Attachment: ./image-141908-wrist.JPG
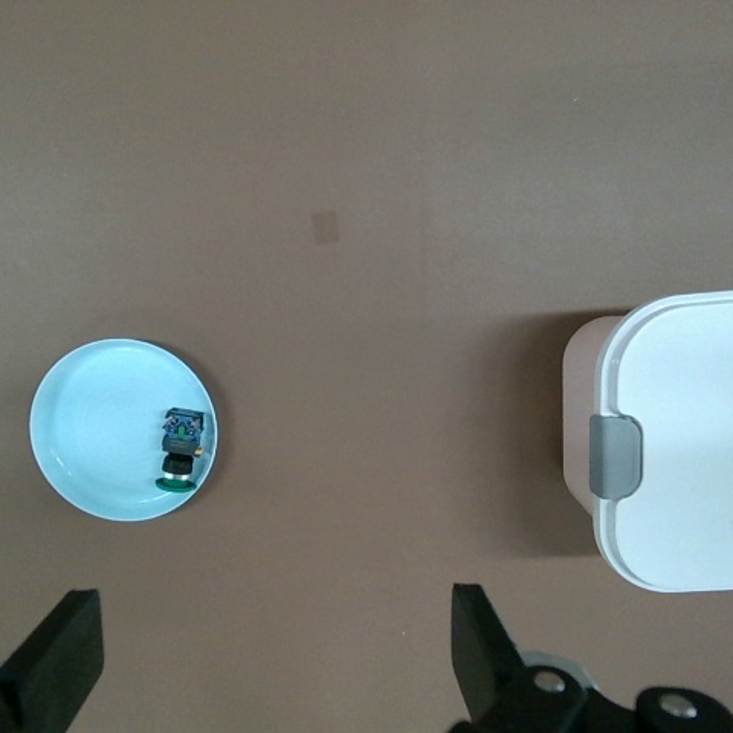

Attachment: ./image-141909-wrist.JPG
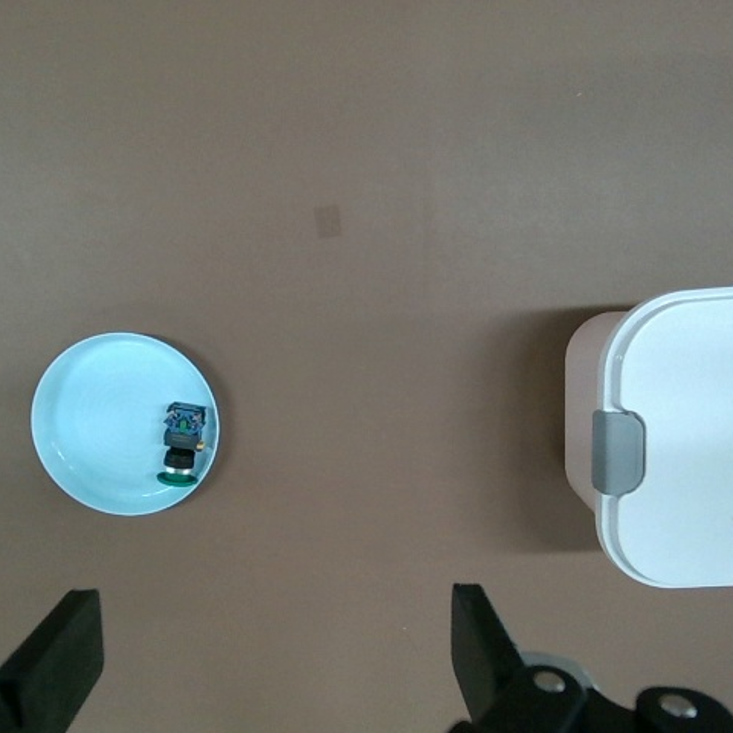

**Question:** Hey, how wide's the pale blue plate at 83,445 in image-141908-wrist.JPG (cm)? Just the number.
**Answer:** 18.6

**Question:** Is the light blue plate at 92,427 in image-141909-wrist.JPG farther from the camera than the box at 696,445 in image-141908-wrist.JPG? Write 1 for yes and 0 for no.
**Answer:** 1

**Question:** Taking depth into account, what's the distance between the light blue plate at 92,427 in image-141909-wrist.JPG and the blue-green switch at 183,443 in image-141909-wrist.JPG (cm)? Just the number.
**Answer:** 10.4

